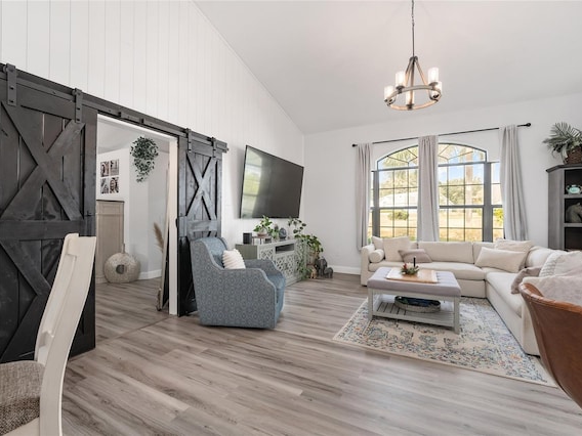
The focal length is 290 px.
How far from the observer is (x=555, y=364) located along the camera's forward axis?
1.12 meters

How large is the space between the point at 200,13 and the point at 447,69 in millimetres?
3443

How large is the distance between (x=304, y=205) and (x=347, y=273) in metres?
1.74

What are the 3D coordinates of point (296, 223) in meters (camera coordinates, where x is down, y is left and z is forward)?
(0.11, -0.12, 5.95)

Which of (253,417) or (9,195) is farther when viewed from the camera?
(9,195)

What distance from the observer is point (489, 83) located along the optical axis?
4323 mm

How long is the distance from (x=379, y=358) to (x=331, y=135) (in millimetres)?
4834

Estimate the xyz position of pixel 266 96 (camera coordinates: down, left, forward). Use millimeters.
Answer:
(-2161, 429, 5171)

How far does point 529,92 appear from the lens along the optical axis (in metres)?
4.43

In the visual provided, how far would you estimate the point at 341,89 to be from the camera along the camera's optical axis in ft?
15.9

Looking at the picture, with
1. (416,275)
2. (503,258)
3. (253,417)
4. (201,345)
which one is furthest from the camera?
(503,258)

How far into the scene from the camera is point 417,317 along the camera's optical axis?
3.00 metres

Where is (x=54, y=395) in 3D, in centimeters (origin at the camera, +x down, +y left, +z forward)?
(54, 71, 88)

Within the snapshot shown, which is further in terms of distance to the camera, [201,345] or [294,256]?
[294,256]

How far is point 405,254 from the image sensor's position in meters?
4.74

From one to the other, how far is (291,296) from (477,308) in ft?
7.95

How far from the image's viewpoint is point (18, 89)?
81.3 inches

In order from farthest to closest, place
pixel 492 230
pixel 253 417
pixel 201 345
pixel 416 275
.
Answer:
1. pixel 492 230
2. pixel 416 275
3. pixel 201 345
4. pixel 253 417

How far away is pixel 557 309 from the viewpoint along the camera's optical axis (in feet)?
3.29

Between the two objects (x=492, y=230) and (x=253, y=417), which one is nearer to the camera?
(x=253, y=417)

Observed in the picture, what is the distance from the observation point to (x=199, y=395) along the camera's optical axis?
187 cm

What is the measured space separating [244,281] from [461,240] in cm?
421

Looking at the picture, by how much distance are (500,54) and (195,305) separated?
5.08 m
